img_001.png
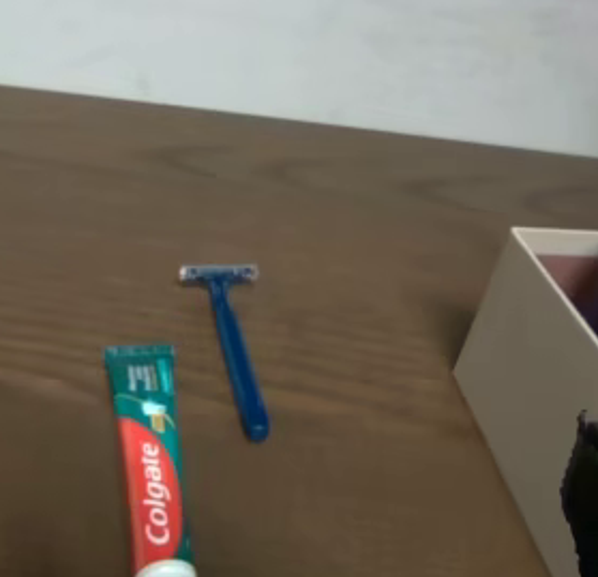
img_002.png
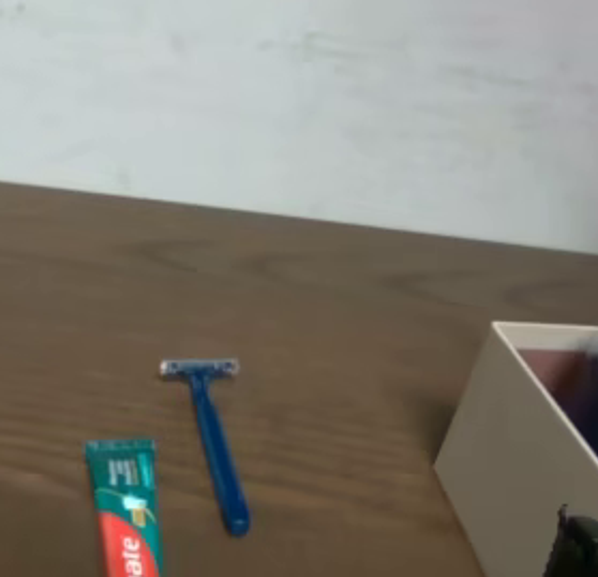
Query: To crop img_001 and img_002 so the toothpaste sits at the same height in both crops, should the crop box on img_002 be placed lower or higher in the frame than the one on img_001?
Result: lower
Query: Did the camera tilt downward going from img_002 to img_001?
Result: yes
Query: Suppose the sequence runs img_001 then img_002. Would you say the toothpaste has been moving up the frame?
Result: no
